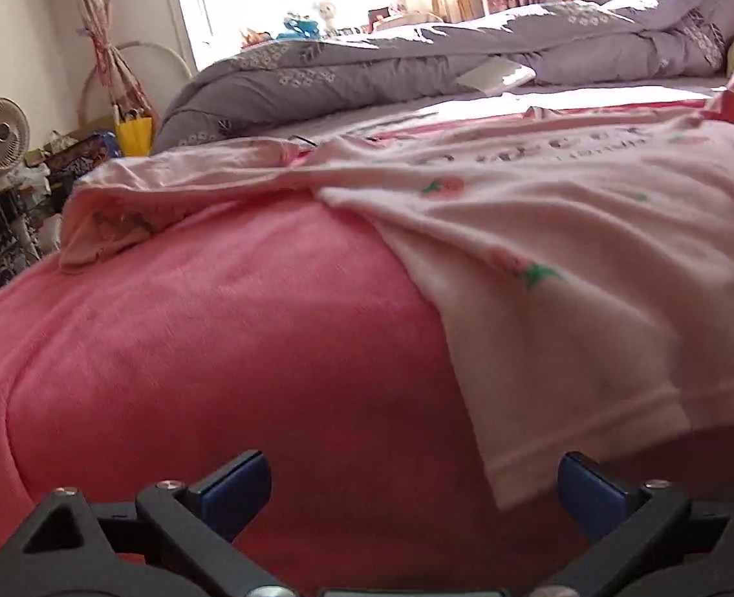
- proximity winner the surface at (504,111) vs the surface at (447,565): surface at (447,565)
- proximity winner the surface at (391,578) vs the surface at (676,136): surface at (391,578)
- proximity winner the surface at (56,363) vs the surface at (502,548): surface at (502,548)
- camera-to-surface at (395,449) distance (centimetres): 17.3
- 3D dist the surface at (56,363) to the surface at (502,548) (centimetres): 23.8
